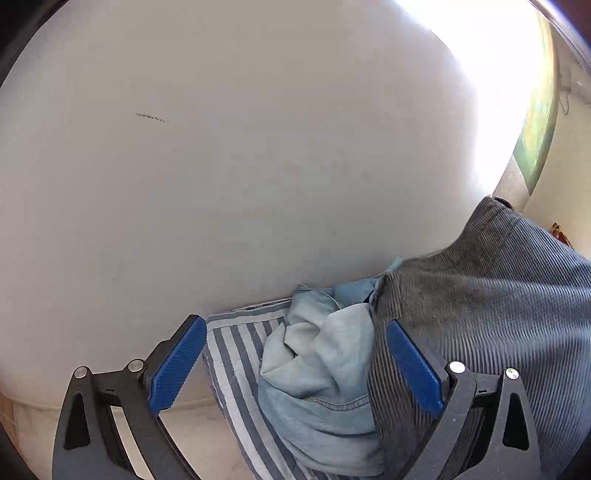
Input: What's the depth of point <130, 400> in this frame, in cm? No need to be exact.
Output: In this image, the depth of point <130, 400> is roughly 4 cm.
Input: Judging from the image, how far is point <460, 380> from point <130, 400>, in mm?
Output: In the real scene, point <460, 380> and point <130, 400> are separated by 109 mm, point to point.
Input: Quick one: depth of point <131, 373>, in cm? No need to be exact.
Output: From the viewpoint of this photo, point <131, 373> is 6 cm away.
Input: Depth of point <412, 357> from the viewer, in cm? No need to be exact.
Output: From the lens, point <412, 357> is about 8 cm away.
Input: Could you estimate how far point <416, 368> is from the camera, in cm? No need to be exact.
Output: The depth of point <416, 368> is 8 cm.
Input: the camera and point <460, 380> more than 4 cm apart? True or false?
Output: True.
